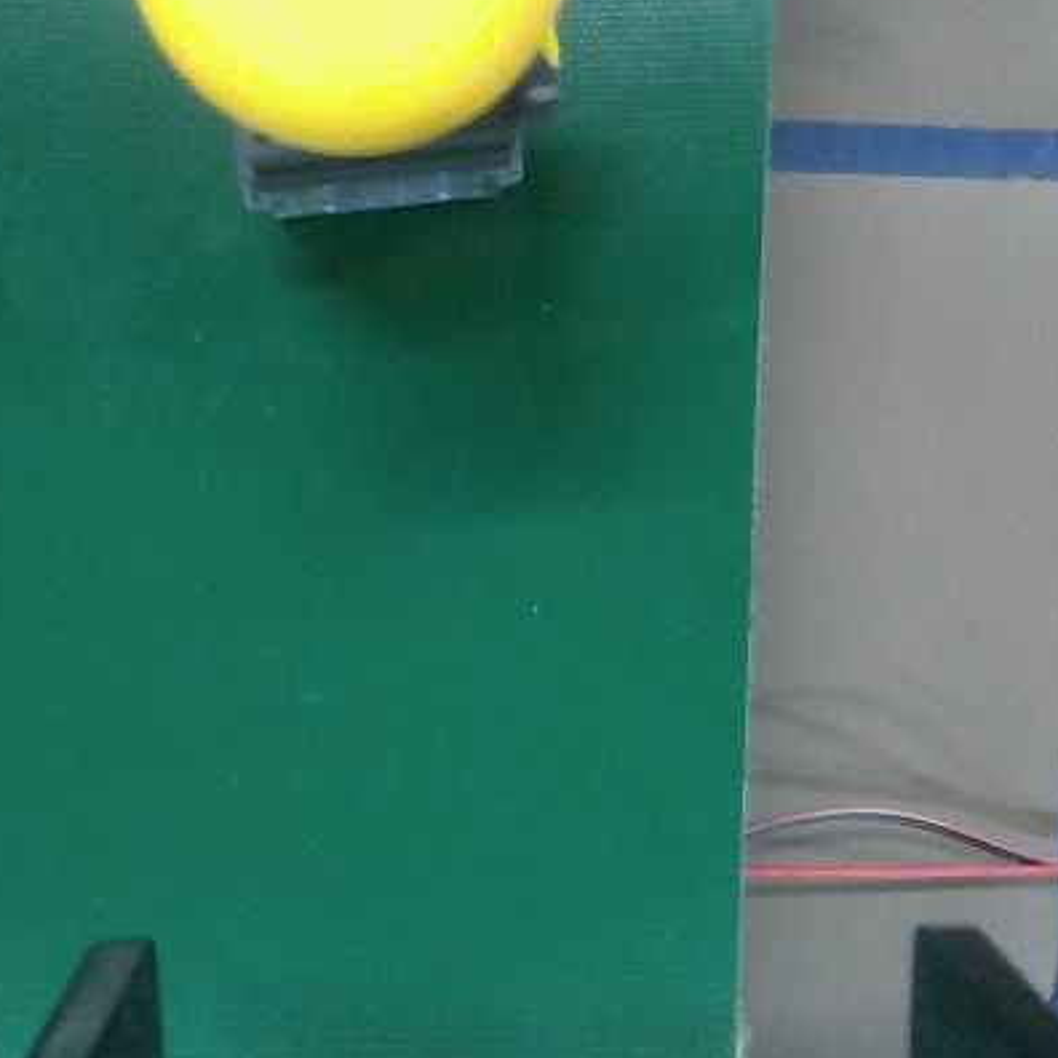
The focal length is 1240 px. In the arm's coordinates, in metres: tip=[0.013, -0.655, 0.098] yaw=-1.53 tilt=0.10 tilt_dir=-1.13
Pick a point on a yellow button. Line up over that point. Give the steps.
Yellow button: pixel (351, 12)
Where the gripper would land: (499, 885)
Offset right in the image ≈ -0.020 m
Offset up in the image ≈ 0.106 m
Image right, in the arm's axes = (cos(yaw), sin(yaw)) = (cos(-1.53), sin(-1.53)) = (0.041, -0.999)
Image up, in the arm's axes = (-sin(yaw), cos(yaw)) = (0.999, 0.041)
Move = offset right × image right + offset up × image up = -0.020 × (0.041, -0.999) + 0.106 × (0.999, 0.041) = (0.105, 0.024) m
Target = tip + move = (0.013, -0.655) + (0.105, 0.024) = (0.118, -0.631) m
Distance to move = √(0.105² + 0.024²) = 0.108 m
Already lined up (within 0.02 m)? 0.108 ≥ 0.02, so no
